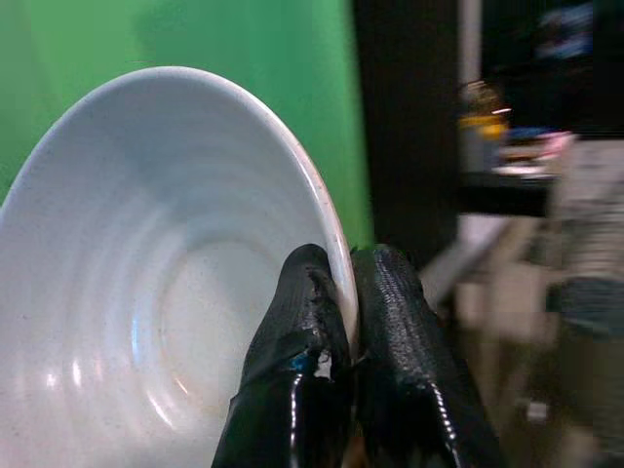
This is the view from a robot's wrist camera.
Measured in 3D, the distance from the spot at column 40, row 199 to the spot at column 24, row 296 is 38mm.
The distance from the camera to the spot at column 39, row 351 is 150mm.
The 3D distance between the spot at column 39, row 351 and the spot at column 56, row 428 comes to 29mm.
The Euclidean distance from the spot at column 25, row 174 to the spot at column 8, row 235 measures 24mm.
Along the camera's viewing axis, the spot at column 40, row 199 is 142mm out.
